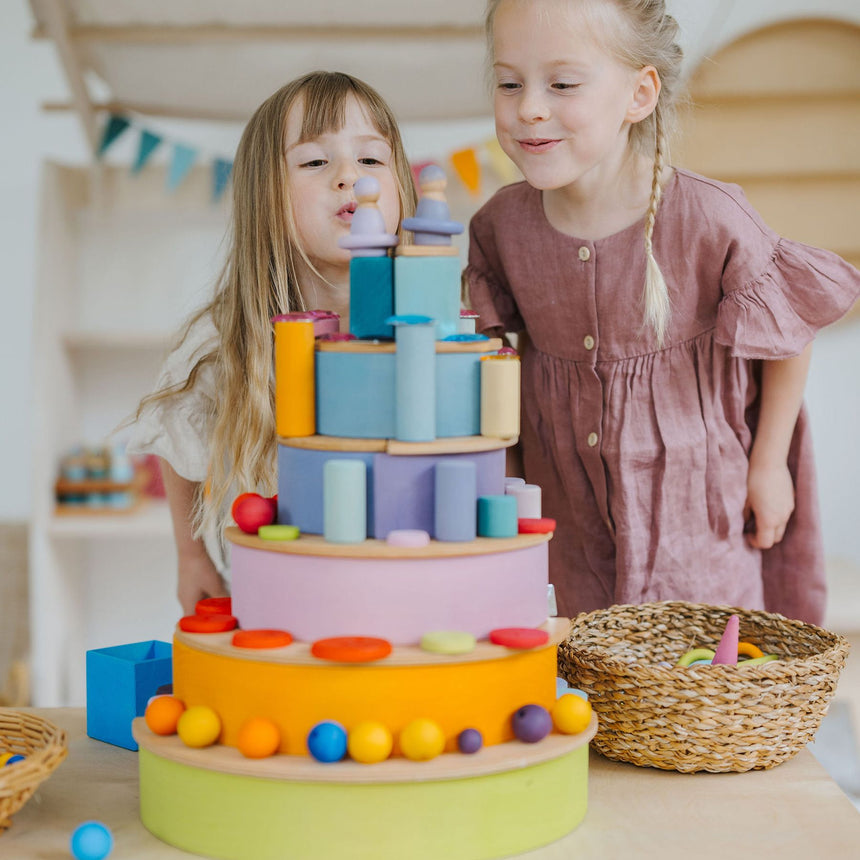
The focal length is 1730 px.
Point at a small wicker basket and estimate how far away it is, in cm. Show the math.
Position in the image: (704, 691)
Edge pixels: (560, 673), (832, 695)
Size in the image = sqrt((832 - 560)^2 + (695 - 673)^2) = 273 px
Real size ≈ 24.4 cm
Depth = focal length * real size / size in the image = 1730 * 24.4 / 273 = 154.6 cm
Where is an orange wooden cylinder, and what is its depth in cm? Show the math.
Position in the image: (365, 692)
Edge pixels: (176, 692), (554, 695)
Size in the image = sqrt((554 - 176)^2 + (695 - 692)^2) = 378 px
Real size ≈ 30.6 cm
Depth = focal length * real size / size in the image = 1730 * 30.6 / 378 = 140.0 cm
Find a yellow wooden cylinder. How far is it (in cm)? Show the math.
Position in the image: (294, 378)
Edge pixels: (293, 320), (295, 435)
Size in the image = sqrt((295 - 293)^2 + (435 - 320)^2) = 115 px
Real size ≈ 9.9 cm
Depth = focal length * real size / size in the image = 1730 * 9.9 / 115 = 148.9 cm
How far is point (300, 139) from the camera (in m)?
1.873
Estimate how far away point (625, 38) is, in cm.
181.2
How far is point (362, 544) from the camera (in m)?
1.422
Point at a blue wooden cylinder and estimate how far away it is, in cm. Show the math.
Position in the image: (415, 378)
Edge pixels: (414, 316), (416, 441)
Size in the image = sqrt((416 - 414)^2 + (441 - 316)^2) = 125 px
Real size ≈ 10.3 cm
Depth = focal length * real size / size in the image = 1730 * 10.3 / 125 = 142.6 cm
